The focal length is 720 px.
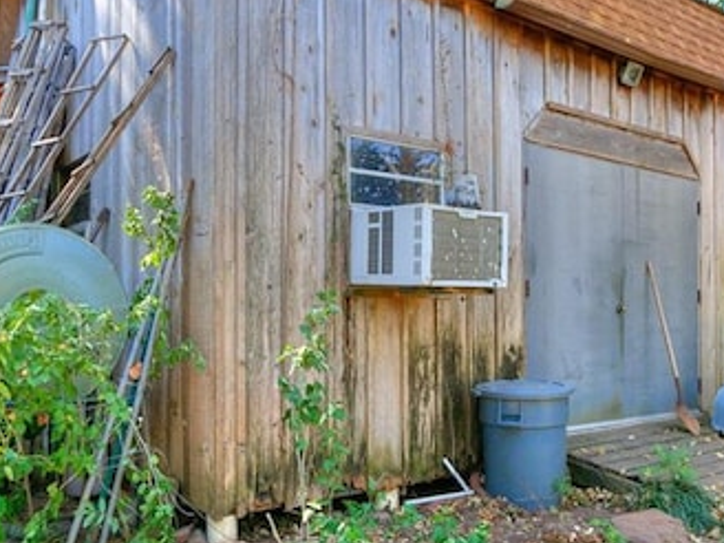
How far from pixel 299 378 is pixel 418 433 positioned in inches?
39.8

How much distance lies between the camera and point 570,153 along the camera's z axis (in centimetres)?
570

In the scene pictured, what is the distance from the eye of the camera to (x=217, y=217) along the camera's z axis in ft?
12.2

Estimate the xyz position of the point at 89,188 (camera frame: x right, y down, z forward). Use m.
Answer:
(-1.83, -0.55, 4.82)

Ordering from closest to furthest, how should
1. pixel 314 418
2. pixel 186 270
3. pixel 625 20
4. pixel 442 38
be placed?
pixel 314 418 → pixel 186 270 → pixel 442 38 → pixel 625 20

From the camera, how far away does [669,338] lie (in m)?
6.48

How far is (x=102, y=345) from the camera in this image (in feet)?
10.9

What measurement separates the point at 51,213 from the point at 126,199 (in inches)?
17.8

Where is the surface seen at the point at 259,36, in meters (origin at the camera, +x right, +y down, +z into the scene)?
(-0.56, -1.29, 3.95)

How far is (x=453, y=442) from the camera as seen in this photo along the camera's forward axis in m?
4.76

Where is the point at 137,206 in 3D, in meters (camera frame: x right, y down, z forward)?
(-1.33, -0.39, 4.28)

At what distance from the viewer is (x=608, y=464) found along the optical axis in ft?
16.1

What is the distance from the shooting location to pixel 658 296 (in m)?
6.36

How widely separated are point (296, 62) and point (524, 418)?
2.56 metres

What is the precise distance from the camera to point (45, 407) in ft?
9.72

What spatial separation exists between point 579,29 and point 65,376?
4372 mm

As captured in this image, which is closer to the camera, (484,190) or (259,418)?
(259,418)

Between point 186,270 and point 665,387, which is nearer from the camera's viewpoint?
point 186,270

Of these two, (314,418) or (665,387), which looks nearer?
(314,418)

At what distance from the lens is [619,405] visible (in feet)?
19.8

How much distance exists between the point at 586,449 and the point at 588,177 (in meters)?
2.15

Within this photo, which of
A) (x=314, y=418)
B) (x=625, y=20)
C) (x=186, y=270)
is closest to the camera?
(x=314, y=418)

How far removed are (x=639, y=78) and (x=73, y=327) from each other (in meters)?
5.16
